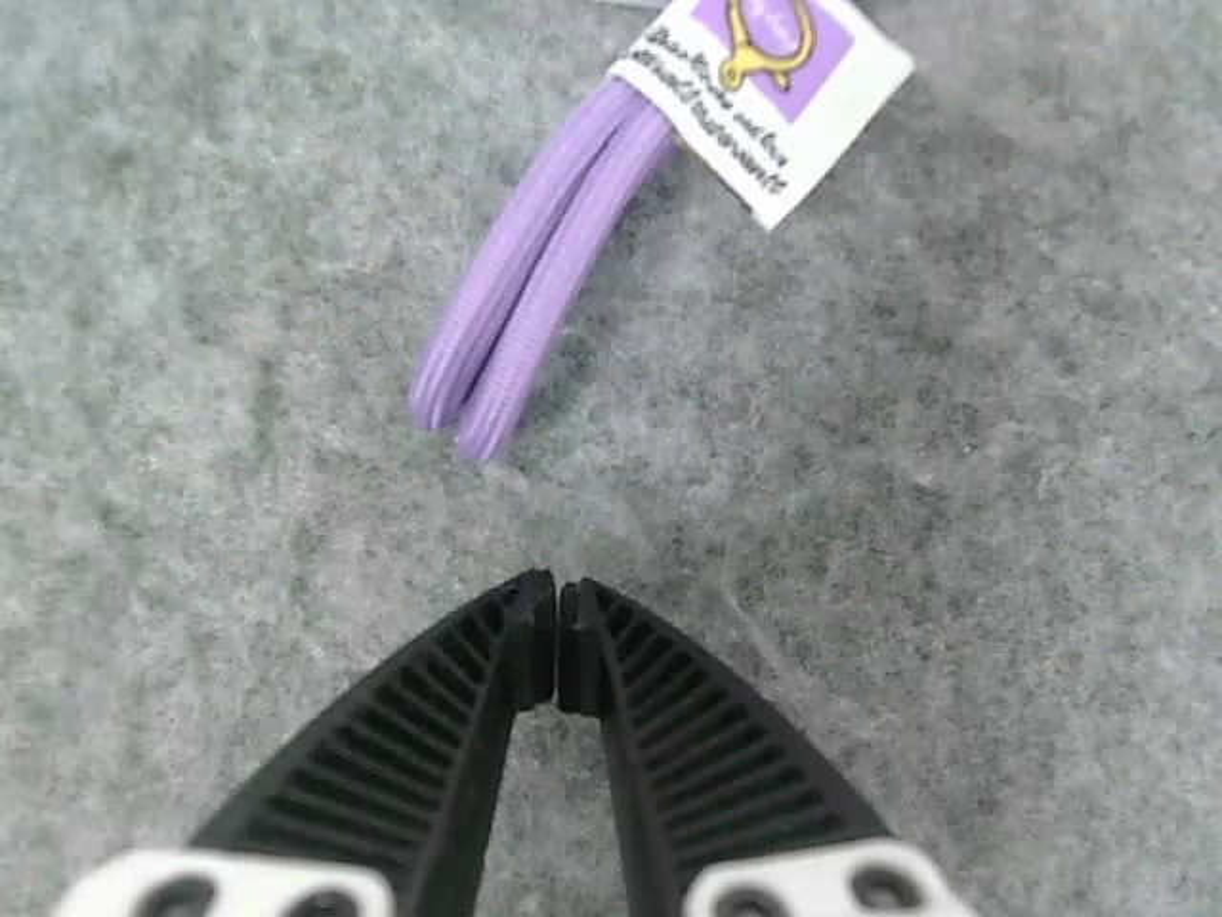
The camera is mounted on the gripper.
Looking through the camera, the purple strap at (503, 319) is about 14 cm away.
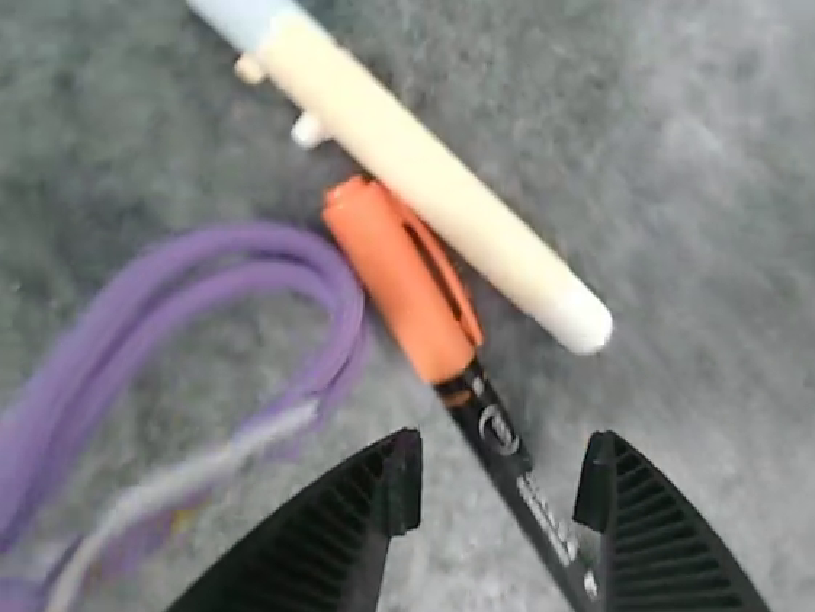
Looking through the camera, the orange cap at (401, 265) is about 13 cm away.
